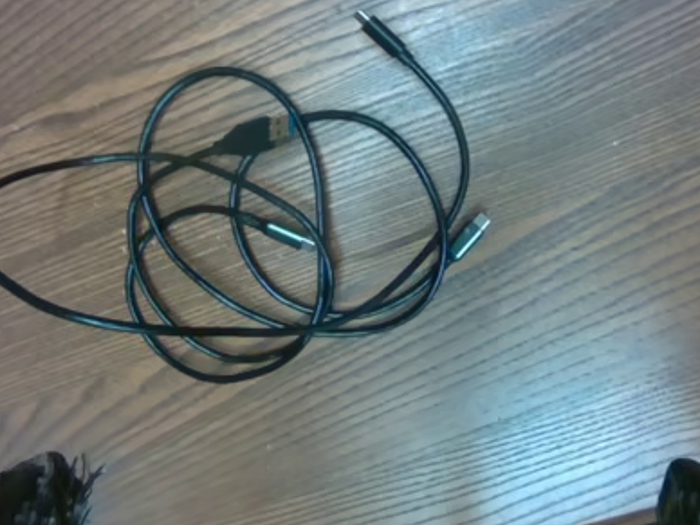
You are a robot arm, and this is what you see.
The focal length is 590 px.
So how far away from us is the spot at [38, 31] in this picture (millimetres)? Reply in plain English. -> Roughly 345 mm from the viewpoint.
How far away from the viewer does the spot at [607, 260] sit (millimetres)? Reply in plain English. -> It's 318 mm away.
Tell me the distance from the camera to the spot at [650, 65]. Give it in millimetres. Reply in plain English. -> 294 mm, roughly.
How distant is the spot at [607, 260] from the spot at [352, 296] (millimetres)? Reply in plain English. -> Close to 146 mm.
